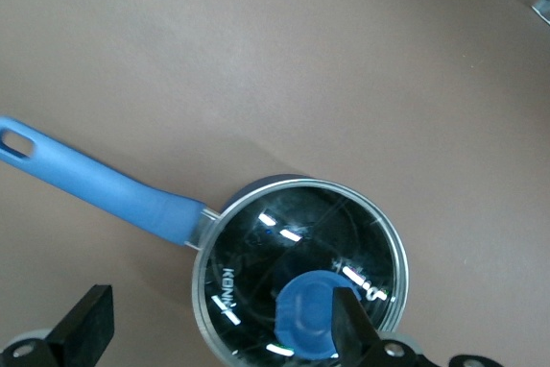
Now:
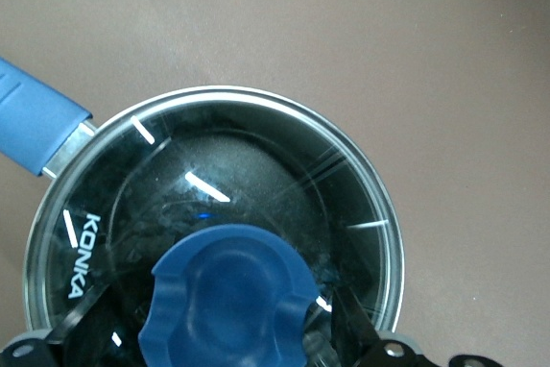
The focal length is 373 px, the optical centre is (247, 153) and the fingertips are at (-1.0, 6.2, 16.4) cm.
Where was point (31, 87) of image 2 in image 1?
[173, 200]
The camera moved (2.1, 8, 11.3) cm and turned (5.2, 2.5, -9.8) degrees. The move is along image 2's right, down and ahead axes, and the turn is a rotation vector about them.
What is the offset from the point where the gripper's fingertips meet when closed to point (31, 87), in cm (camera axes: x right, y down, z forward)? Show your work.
In image 1: (173, 200)
Lens distortion: small
With the camera's turn undone = (173, 200) rotated by (-5.2, -2.5, 9.8) degrees = (145, 220)
Shift in y = 220 − 87 = 133 px
Pixels from centre = 220 − 153 = 67 px
Depth = (focal length × move down − pixels from centre × move ahead) ÷ shift = (373 × 8 − 67 × 11.3) ÷ 133 = (2984 − 757.1) ÷ 133 = 2226.9 ÷ 133 = 16.7 cm
Right of the camera = (x − centre x) × depth ÷ focal length = (31 − 247) × 16.7 ÷ 373 = -9.7 cm
Down from the camera = (y − centre y) × depth ÷ focal length = (87 − 153) × 16.7 ÷ 373 = -3.0 cm
Offset = (right, down, depth) − fingertips = (-9.7, -3.0, 16.7) − (-1.0, 6.2, 16.4) = (-8.7, -9.2, 0.3) cm
Is that point where the fingertips would close? no
